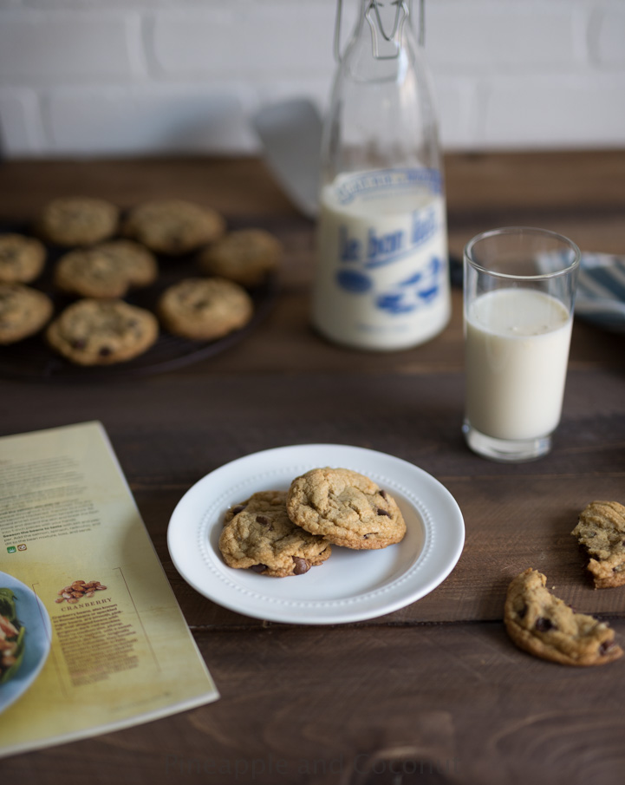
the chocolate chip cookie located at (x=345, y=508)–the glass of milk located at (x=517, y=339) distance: 6.6 inches
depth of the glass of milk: 30.4 inches
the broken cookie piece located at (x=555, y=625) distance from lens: 26.4 inches
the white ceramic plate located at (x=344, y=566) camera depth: 28.0 inches
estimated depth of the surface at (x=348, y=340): 37.3 inches
